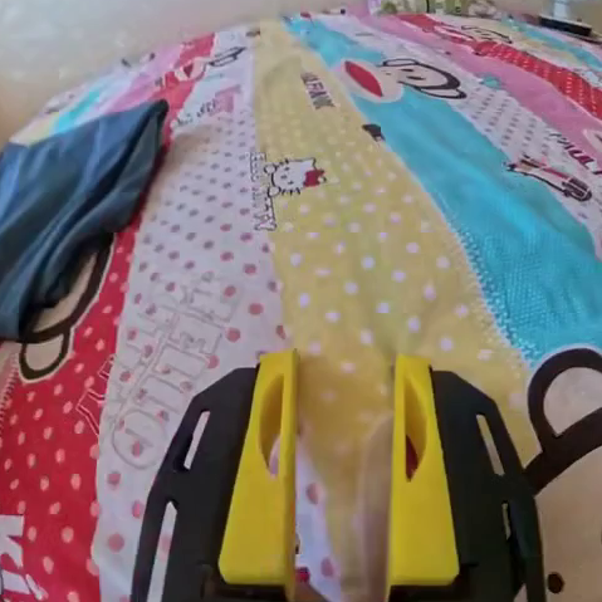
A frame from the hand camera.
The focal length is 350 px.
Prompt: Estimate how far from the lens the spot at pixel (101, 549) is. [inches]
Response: I'd say 5.8in.

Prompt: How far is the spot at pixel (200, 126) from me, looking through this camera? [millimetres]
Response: Looks like 487mm.

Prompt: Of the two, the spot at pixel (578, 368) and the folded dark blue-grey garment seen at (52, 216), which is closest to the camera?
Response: The nearer one is the spot at pixel (578, 368).

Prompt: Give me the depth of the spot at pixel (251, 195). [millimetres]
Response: 327mm or so.

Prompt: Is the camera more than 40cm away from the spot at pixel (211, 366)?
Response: No

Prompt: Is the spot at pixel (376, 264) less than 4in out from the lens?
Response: No

